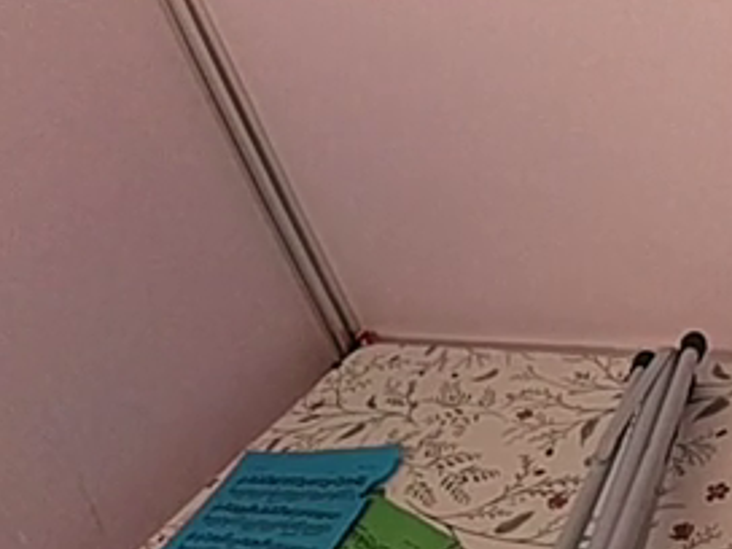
> The point at (405,410) vs the point at (251,321): is the first one farther from the camera?
no
> The point at (579,469) vs the point at (20,17): is the first one farther from the camera?
no
> The point at (617,289) vs the point at (213,187): is the first one farther from the camera?
no
